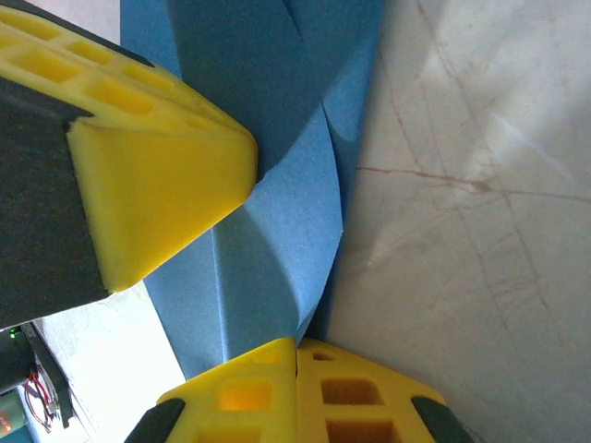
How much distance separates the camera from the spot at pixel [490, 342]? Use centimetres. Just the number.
6.0
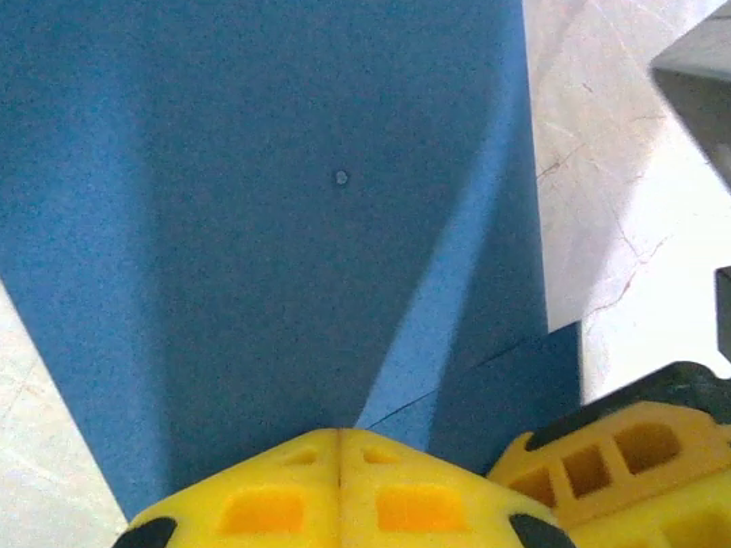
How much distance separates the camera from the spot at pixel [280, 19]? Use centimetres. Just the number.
7.8
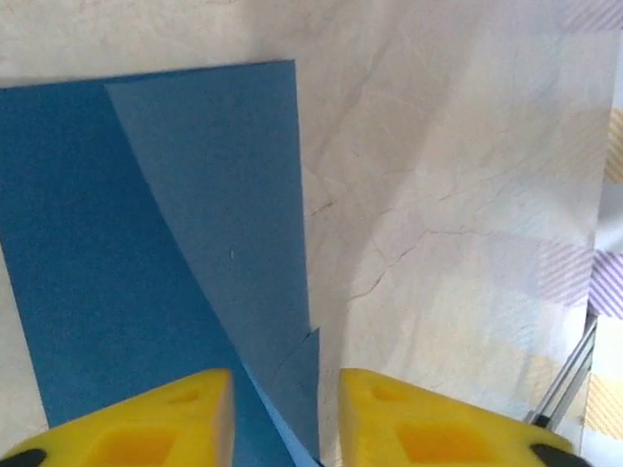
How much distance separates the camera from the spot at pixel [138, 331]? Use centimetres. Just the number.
13.0
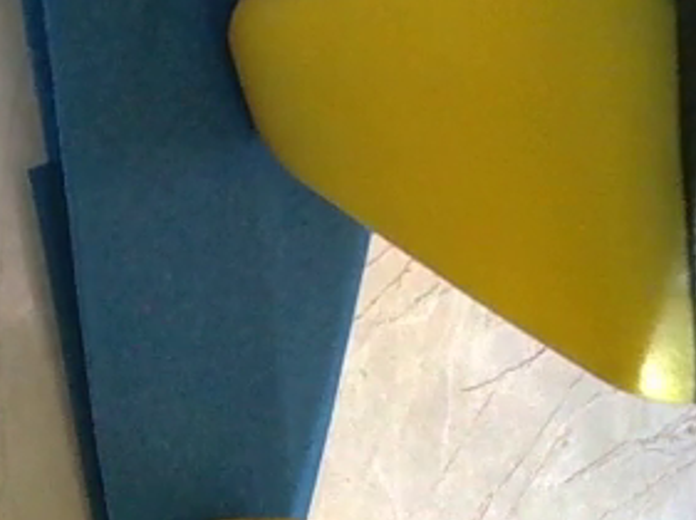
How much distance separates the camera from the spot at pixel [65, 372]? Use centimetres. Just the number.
7.5
